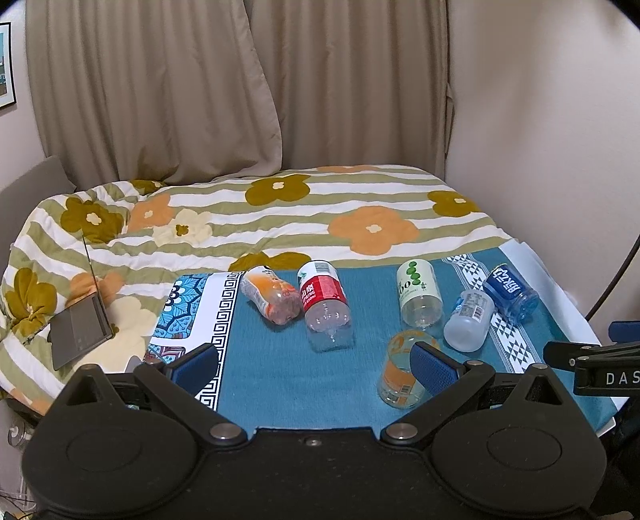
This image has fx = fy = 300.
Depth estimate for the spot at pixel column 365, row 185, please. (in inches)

Roughly 46.6 inches.

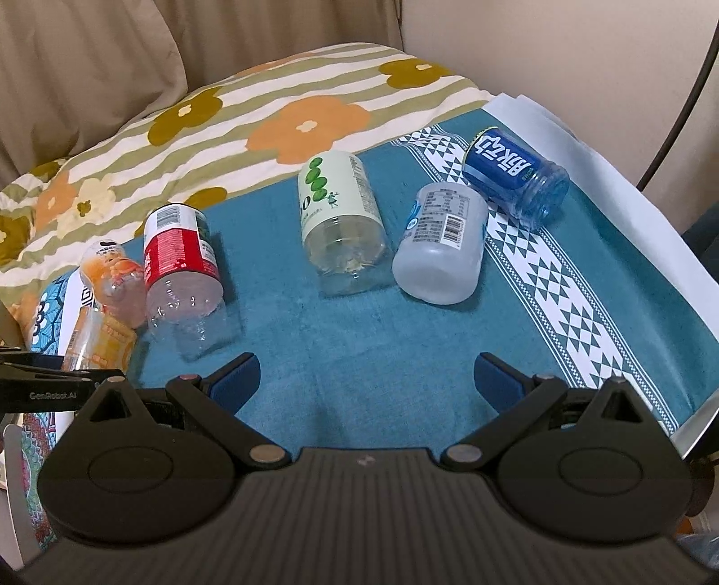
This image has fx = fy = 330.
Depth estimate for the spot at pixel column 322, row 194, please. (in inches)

Roughly 9.4 inches.

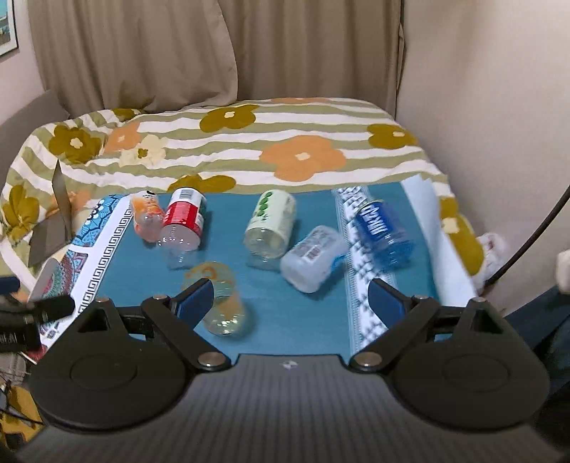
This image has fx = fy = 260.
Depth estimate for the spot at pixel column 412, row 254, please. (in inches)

Roughly 14.9 inches.

